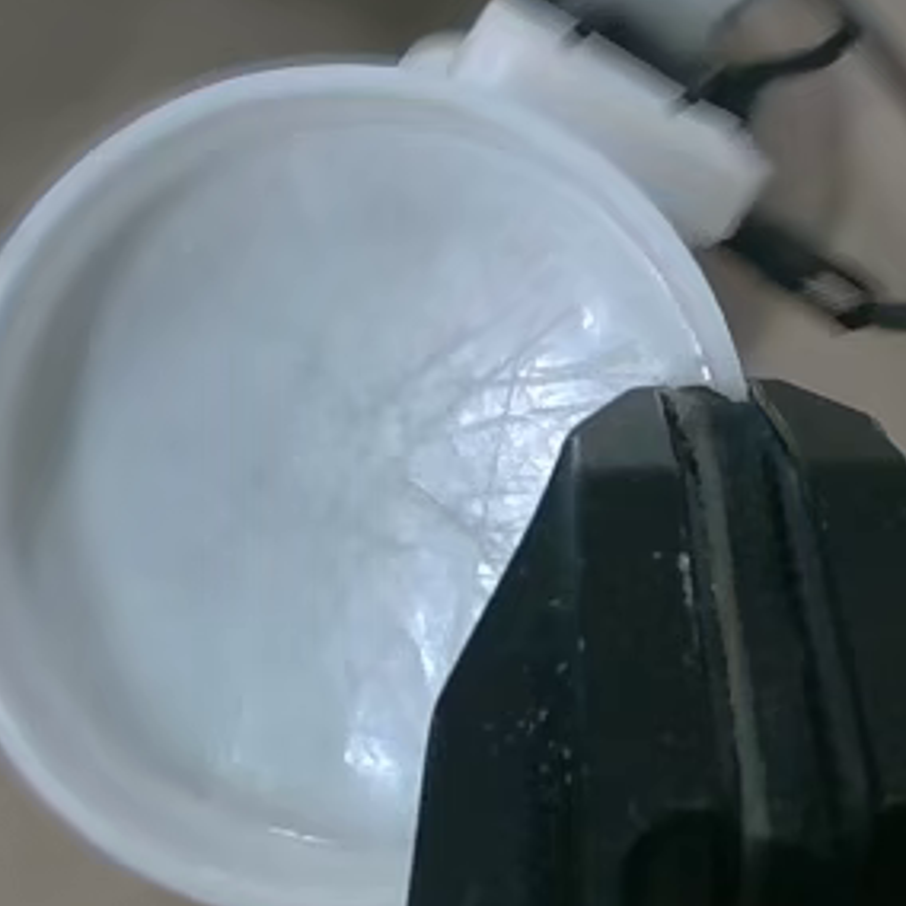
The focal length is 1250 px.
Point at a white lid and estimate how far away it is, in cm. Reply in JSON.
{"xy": [275, 365], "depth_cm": 11.0}
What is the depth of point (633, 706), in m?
0.061
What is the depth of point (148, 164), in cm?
10.6
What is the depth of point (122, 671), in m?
0.107
